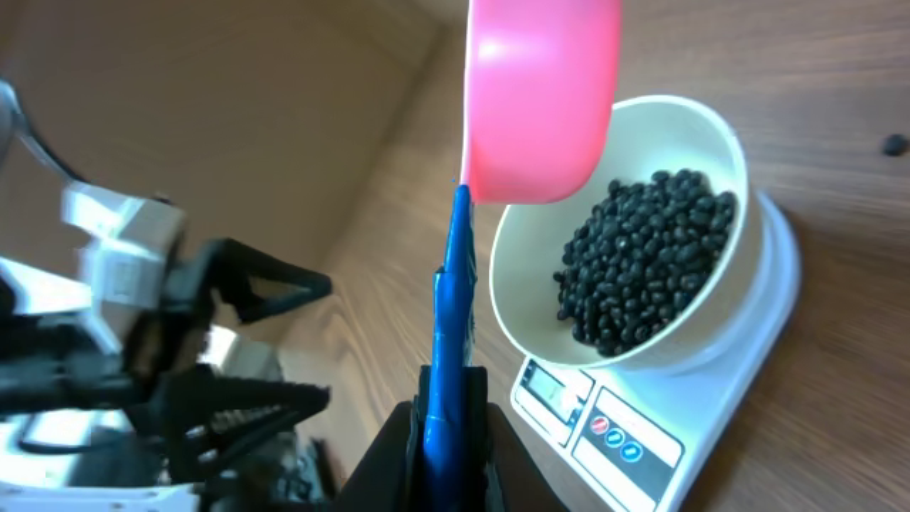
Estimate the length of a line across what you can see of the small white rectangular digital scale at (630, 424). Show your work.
Real size ≈ 17.8 cm
Edge pixels: (565, 460), (796, 296)
Apparent size = √((796 − 565)² + (460 − 296)²) = 283 px
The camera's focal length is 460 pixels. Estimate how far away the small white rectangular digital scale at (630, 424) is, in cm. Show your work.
Depth = focal length × real size ÷ apparent size = 460 × 17.8 ÷ 283 = 28.9 cm
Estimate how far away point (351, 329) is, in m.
0.734
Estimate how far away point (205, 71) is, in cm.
80.5
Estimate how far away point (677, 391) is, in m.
0.270
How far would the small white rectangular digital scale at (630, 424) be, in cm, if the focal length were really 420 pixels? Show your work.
Depth = focal length × real size ÷ apparent size = 420 × 17.8 ÷ 283 = 26.4 cm
